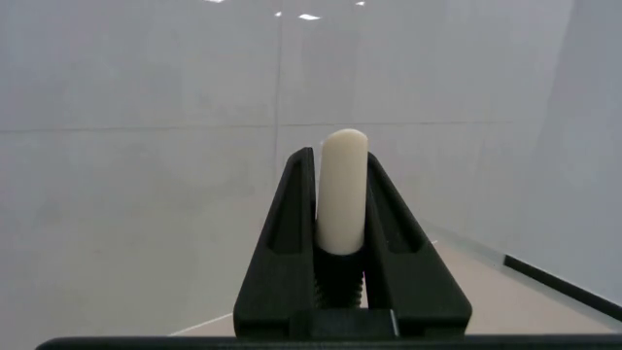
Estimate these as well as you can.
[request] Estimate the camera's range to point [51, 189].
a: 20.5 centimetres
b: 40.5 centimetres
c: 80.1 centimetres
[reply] b
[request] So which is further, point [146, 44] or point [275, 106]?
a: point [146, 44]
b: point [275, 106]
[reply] b
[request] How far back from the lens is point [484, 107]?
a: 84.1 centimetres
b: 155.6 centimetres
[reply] a
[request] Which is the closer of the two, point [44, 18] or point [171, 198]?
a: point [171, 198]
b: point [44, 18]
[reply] b
